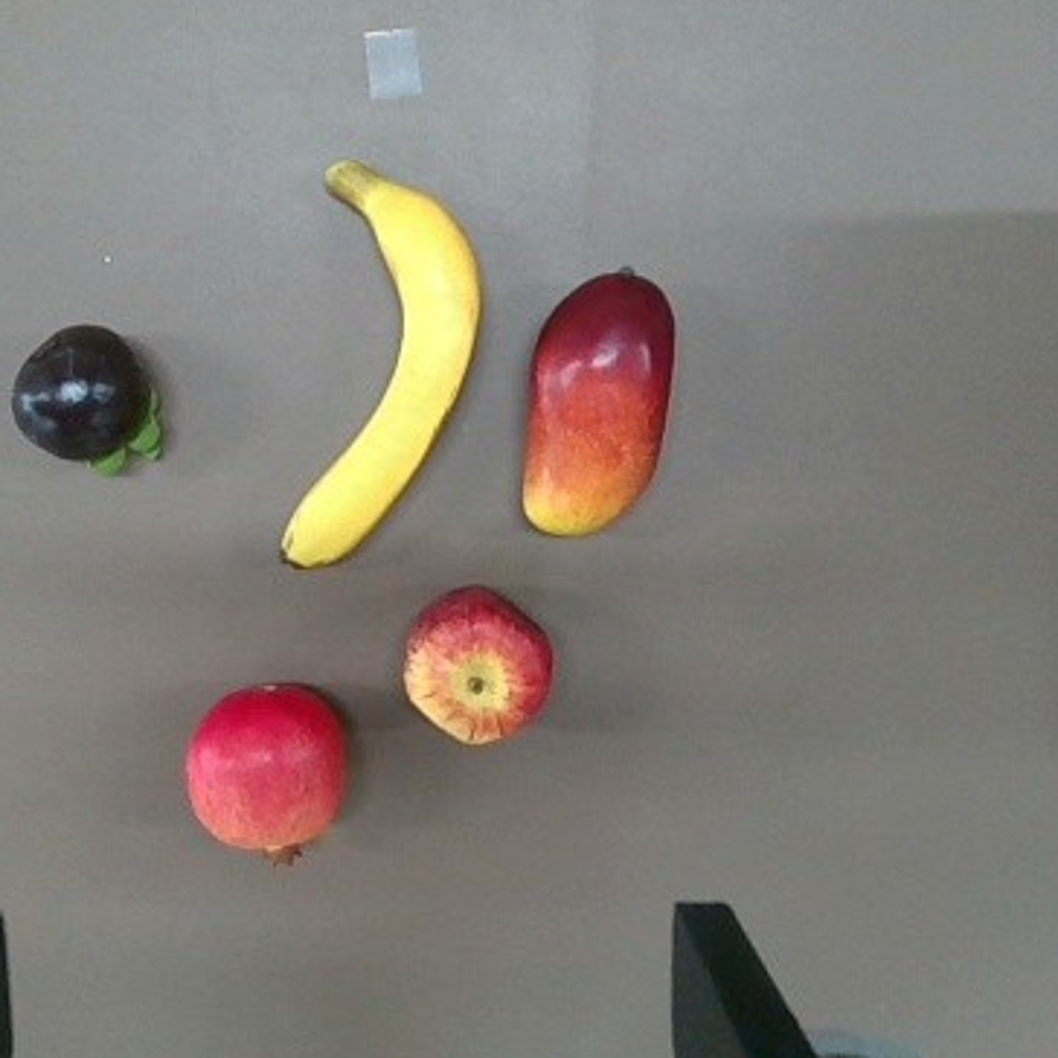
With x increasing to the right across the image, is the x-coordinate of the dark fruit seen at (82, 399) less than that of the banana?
yes
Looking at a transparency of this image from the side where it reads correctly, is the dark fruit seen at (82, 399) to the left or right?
left
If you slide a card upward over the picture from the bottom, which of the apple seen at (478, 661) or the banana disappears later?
the banana
